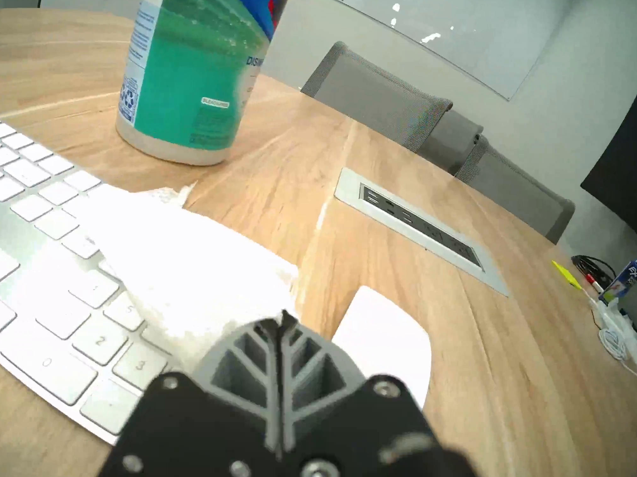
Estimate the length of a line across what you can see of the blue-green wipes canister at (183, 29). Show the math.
Real size ≈ 9.9 cm
Endpoints: (137, 11), (262, 61)
Size in pixels = √((262 − 137)² + (61 − 11)²) = 135 px
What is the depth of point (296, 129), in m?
0.504
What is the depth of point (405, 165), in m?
0.647
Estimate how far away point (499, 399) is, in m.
0.191
